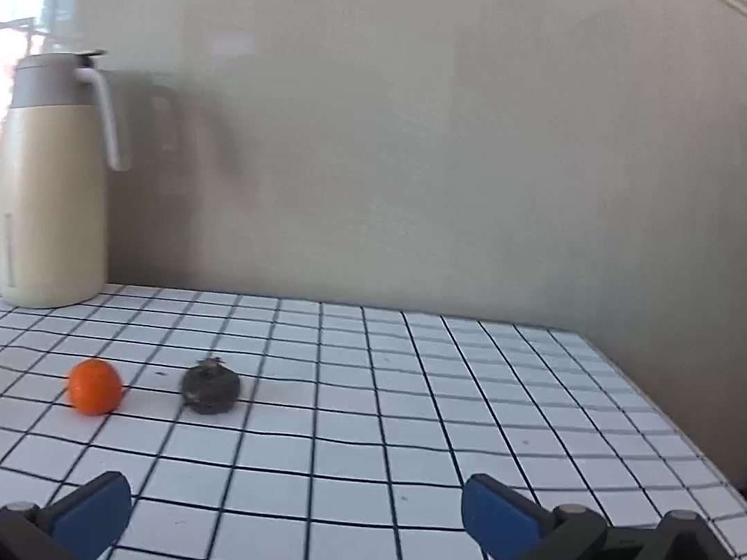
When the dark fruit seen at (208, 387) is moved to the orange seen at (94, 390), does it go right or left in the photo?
left
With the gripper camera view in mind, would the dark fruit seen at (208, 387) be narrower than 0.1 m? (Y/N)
Y
